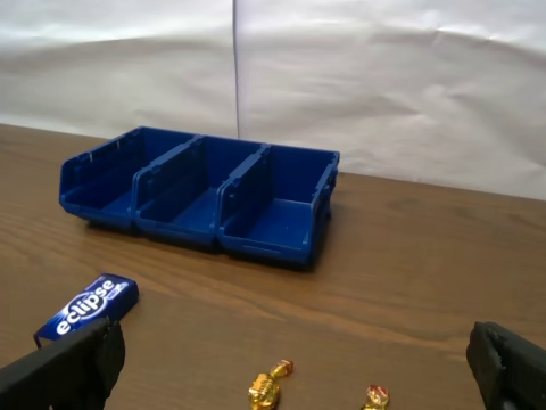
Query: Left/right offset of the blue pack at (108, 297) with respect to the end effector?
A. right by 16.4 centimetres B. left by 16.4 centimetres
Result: B. left by 16.4 centimetres
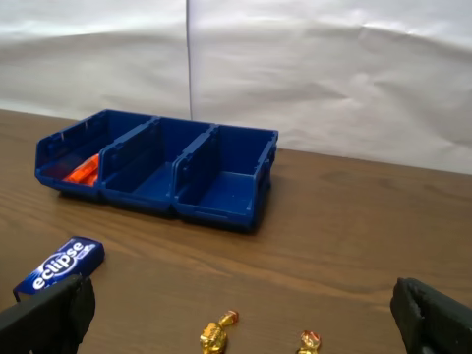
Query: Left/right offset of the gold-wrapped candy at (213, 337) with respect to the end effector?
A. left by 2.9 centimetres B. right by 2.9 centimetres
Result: A. left by 2.9 centimetres
